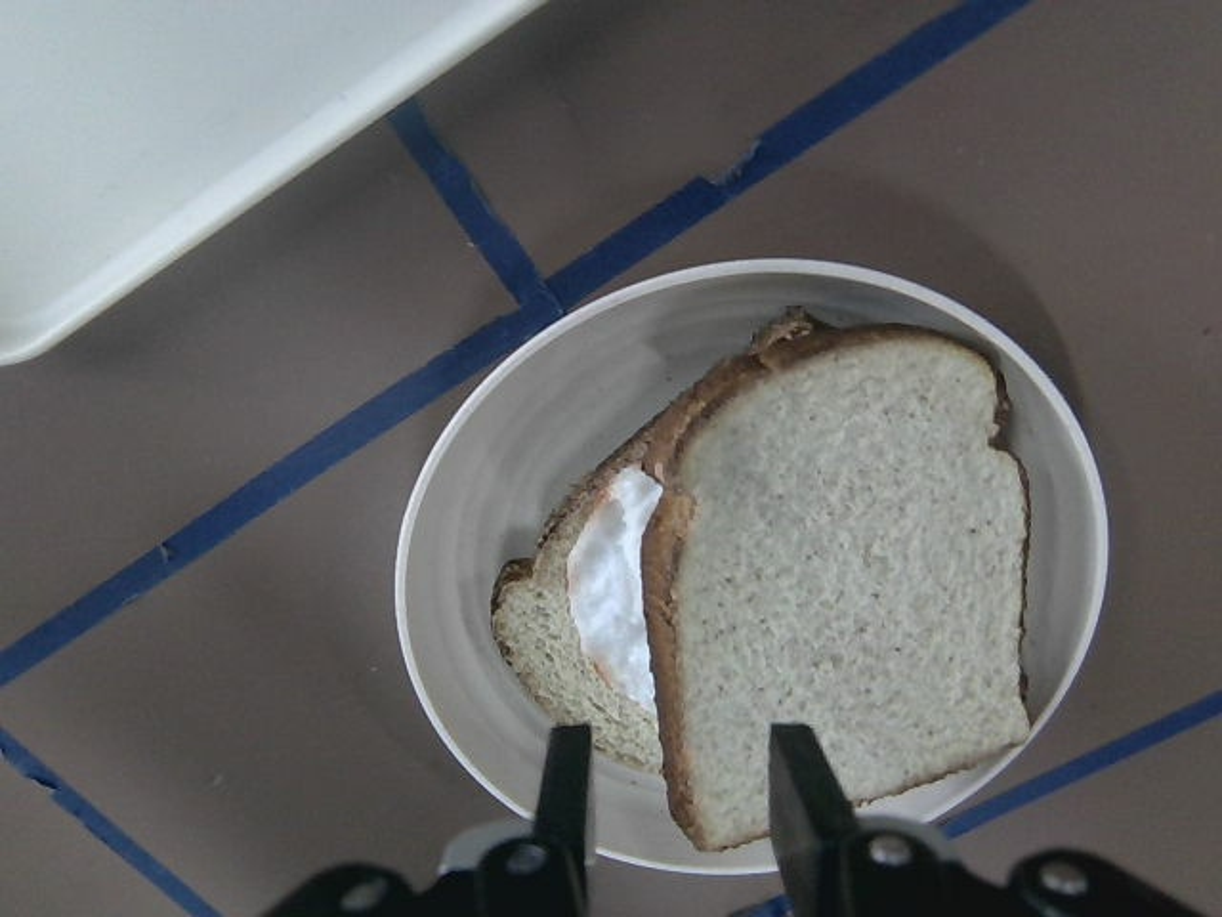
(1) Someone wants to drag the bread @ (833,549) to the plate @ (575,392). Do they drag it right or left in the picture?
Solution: Left.
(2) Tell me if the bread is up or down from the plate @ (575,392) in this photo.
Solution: Down.
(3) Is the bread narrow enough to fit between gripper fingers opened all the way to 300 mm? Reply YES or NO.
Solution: YES.
